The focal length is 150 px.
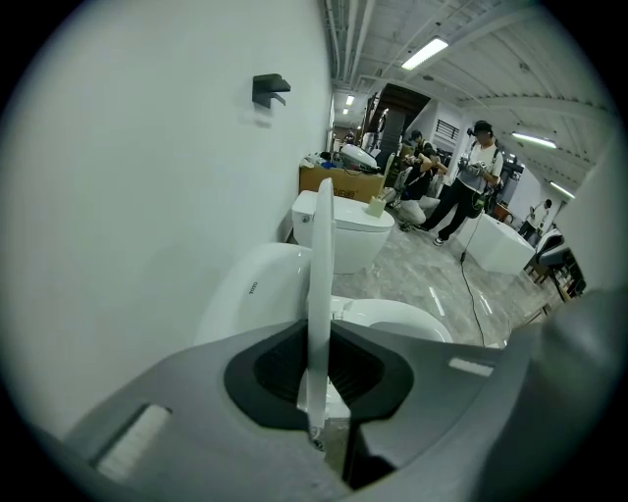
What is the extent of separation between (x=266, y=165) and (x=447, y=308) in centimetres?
166.2

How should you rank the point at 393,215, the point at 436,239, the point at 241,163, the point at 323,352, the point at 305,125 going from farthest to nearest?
the point at 393,215, the point at 436,239, the point at 305,125, the point at 241,163, the point at 323,352

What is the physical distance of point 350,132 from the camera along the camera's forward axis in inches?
168.67

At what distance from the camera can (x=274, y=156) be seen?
716 millimetres

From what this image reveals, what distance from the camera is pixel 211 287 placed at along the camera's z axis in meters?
0.402

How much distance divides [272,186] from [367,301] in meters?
0.743

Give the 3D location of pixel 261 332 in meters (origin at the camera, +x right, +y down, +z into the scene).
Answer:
(-0.033, 0.053, 0.082)

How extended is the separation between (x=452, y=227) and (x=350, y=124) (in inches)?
186.41

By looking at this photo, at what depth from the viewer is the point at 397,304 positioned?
0.476 m

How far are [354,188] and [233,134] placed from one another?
1207 millimetres

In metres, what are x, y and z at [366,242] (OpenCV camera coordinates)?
(0.334, -0.030, 0.935)

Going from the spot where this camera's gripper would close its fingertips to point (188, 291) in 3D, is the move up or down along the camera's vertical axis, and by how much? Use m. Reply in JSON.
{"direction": "down", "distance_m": 0.062}

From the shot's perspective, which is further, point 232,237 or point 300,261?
point 232,237

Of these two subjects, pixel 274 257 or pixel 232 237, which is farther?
pixel 232 237

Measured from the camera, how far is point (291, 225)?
1.395m

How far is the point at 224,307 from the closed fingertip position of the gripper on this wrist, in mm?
199

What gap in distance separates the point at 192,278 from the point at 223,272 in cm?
13.8

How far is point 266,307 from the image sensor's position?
0.227 meters

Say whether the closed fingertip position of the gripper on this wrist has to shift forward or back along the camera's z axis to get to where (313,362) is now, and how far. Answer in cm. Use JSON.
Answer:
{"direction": "back", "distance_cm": 2.0}

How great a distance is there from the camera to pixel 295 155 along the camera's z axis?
1123mm

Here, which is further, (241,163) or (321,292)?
(241,163)

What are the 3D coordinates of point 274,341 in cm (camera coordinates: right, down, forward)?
(-2.3, 5.3, 7.3)

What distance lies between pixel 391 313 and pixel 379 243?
0.605 meters

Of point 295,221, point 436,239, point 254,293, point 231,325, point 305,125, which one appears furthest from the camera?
point 436,239

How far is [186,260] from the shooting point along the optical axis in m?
0.300

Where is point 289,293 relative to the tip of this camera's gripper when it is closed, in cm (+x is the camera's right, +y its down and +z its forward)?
(-5.2, 2.9, 14.5)

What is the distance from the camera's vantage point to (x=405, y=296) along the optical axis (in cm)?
103.8
